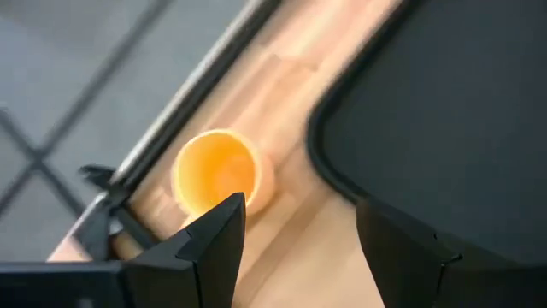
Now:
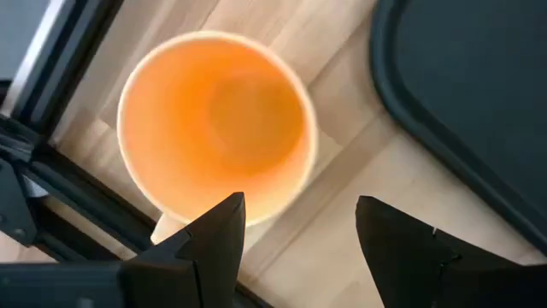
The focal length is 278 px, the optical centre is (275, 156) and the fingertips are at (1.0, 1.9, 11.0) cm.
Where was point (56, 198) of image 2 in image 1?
[124, 233]
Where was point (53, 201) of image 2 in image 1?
[119, 237]
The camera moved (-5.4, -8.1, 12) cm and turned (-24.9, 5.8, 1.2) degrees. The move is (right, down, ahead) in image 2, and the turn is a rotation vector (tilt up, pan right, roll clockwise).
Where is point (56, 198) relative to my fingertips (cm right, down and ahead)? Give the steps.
In image 1: (124, 233)
Lens distortion: small
Without the rotation = (124, 233) rotated by (24.9, -5.8, -1.2) degrees = (90, 114)
Parallax in y = 114 - 198 = -84 px
Pixels from centre = 114 - 156 = -42 px
Depth = (focal length * move down - pixels from centre * move ahead) / parallax = (278 * (-8.1) - (-42) * 12) / (-84) = (-2251.8 - (-504)) / (-84) = -1747.8 / (-84) = 20.8 cm
Right of the camera ≈ -16.7 cm
Down from the camera ≈ 3.2 cm
Offset = (right, down, depth) - fingertips = (-16.7, 3.2, 20.8) - (1.0, 1.9, 11.0) = (-17.7, 1.3, 9.8) cm
Would closing now pinch that exact spot? no
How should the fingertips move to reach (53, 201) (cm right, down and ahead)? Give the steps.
In image 1: (119, 237)
Lens distortion: small
Without the rotation = (119, 237) rotated by (24.9, -5.8, -1.2) degrees = (86, 118)
Parallax in y = 118 - 201 = -83 px
Pixels from centre = 118 - 156 = -38 px
Depth = (focal length * move down - pixels from centre * move ahead) / parallax = (278 * (-8.1) - (-38) * 12) / (-83) = (-2251.8 - (-456)) / (-83) = -1795.8 / (-83) = 21.6 cm
Right of the camera ≈ -17.6 cm
Down from the camera ≈ 3.5 cm
Offset = (right, down, depth) - fingertips = (-17.6, 3.5, 21.6) - (1.0, 1.9, 11.0) = (-18.6, 1.6, 10.6) cm
Would closing now pinch that exact spot? no
